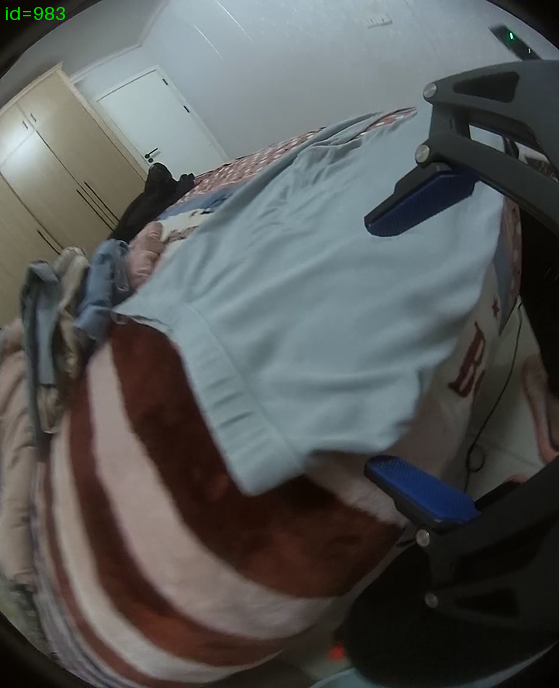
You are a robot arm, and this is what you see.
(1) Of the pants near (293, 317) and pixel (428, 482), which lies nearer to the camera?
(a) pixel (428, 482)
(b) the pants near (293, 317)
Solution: (a) pixel (428, 482)
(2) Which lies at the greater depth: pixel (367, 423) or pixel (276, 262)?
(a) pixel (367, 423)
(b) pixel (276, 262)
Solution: (b) pixel (276, 262)
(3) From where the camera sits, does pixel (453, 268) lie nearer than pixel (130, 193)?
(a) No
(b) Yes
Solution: (b) Yes
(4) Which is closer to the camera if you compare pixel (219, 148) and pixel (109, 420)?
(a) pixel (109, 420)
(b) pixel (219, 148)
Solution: (a) pixel (109, 420)
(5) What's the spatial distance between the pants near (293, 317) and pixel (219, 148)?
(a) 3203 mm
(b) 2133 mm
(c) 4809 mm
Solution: (a) 3203 mm
